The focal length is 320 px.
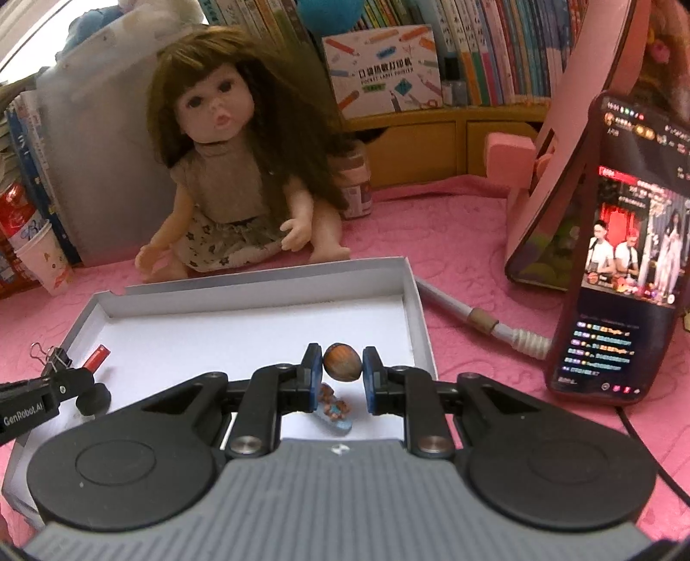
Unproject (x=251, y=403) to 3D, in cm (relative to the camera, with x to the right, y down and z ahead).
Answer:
(-2.2, 3.2, 7.3)

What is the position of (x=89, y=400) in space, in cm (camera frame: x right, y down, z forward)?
(-19.3, 9.7, 17.7)

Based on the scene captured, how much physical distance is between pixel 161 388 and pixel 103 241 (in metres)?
0.30

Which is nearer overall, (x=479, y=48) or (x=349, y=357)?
(x=349, y=357)

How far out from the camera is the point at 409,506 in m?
0.04

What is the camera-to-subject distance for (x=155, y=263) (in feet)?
0.93

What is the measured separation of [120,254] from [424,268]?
39.0cm

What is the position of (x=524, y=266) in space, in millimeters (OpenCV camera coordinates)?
(132, -6, 204)

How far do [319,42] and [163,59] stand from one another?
0.17 meters

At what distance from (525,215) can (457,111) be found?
0.17m

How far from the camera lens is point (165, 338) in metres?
0.24

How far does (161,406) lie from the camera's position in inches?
2.73

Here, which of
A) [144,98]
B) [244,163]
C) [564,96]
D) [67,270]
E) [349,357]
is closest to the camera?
[349,357]

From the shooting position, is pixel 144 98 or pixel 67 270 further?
pixel 67 270

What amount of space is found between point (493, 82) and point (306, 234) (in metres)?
0.28

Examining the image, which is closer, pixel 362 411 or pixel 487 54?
pixel 362 411

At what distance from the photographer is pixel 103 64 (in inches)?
9.88

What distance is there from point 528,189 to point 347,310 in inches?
6.65

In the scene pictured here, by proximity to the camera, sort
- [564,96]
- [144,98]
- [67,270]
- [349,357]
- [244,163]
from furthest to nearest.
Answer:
[67,270], [144,98], [244,163], [564,96], [349,357]

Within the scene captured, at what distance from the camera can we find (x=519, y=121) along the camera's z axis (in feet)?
0.99

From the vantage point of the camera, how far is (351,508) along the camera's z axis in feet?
0.13

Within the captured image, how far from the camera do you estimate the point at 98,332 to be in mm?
252

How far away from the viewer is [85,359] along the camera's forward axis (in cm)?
22.6
